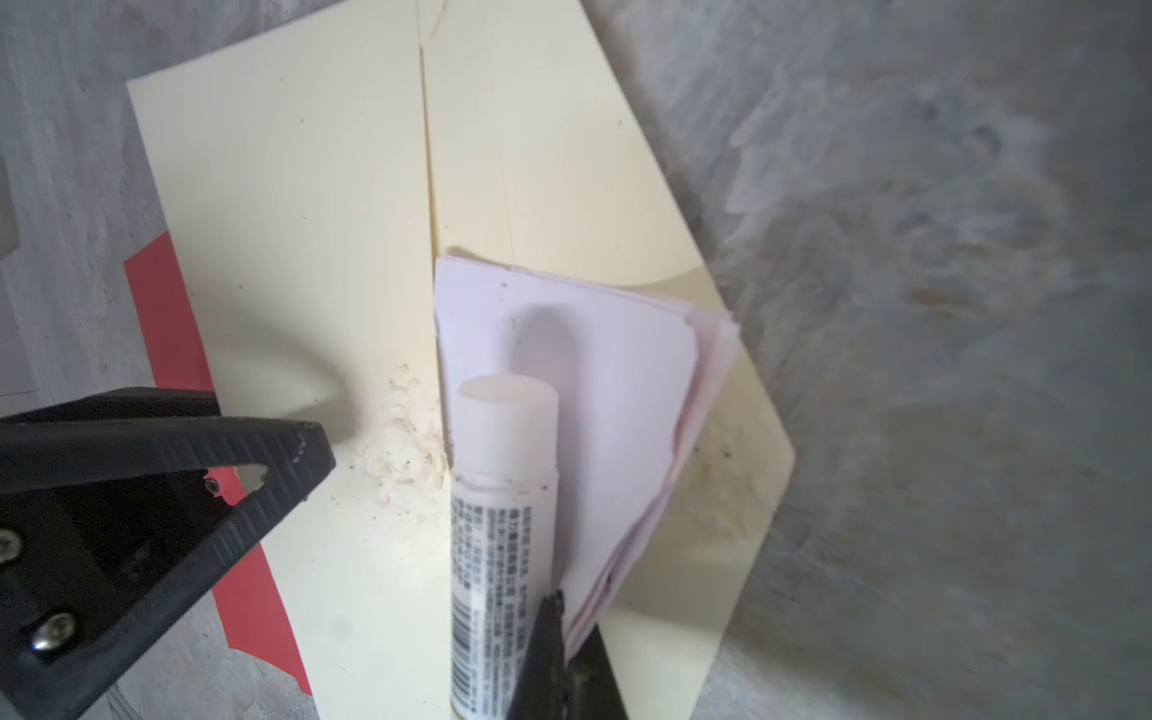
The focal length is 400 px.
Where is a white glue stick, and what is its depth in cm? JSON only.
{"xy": [506, 591], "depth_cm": 8.7}
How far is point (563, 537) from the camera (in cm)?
9.3
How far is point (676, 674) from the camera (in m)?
0.10
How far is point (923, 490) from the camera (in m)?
0.07
